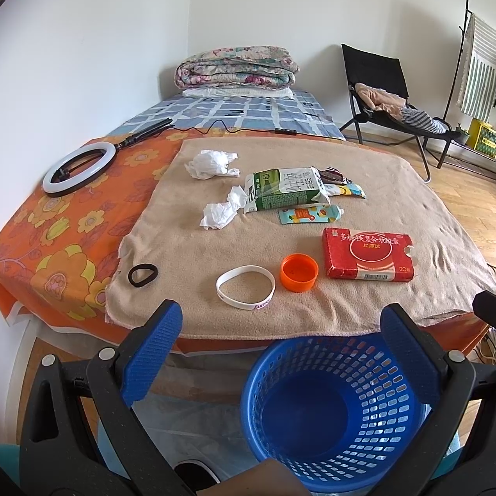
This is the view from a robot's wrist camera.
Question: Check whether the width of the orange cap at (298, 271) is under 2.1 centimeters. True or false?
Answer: False.

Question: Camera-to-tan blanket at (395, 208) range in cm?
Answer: The depth is 45.7 centimeters.

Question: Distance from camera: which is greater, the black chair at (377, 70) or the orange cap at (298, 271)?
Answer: I'd go with the black chair.

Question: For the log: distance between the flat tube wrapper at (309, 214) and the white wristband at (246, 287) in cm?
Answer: Close to 16.6 centimeters.

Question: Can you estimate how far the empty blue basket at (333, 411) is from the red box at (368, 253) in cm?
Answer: Around 36.7 centimeters, point to point.

